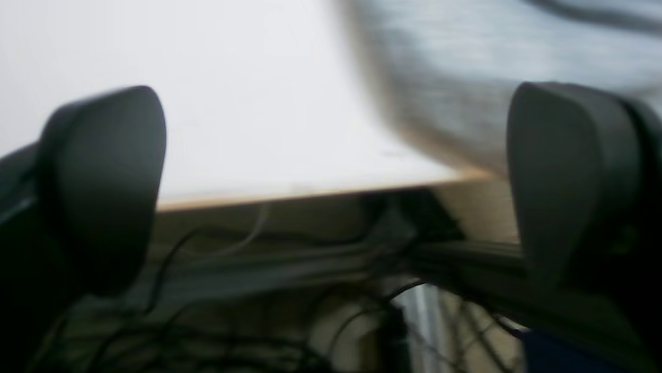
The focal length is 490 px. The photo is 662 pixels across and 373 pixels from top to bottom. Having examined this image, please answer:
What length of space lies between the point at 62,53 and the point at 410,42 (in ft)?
0.417

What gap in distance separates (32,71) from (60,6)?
2.6cm

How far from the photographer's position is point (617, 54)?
182mm

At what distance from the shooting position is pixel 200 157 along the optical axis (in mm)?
175

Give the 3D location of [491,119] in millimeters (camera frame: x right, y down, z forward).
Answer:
(60, -25, 180)

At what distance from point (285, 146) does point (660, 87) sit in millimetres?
146

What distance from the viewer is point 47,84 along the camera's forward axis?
0.571 ft

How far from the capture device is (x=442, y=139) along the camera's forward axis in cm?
18.1

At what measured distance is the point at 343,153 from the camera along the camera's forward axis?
0.178m

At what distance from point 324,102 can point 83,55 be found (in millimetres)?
88

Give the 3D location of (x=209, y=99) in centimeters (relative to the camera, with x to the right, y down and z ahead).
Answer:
(-4.3, -3.2, 17.5)

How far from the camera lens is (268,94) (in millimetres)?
177

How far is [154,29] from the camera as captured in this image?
17.6 centimetres

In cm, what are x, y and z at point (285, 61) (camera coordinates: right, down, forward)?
(-1.7, -4.6, 17.8)

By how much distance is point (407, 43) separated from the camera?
181mm

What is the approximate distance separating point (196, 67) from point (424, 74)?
0.084 meters

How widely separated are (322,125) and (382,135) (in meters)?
0.022

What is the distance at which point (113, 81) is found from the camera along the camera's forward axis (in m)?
0.174
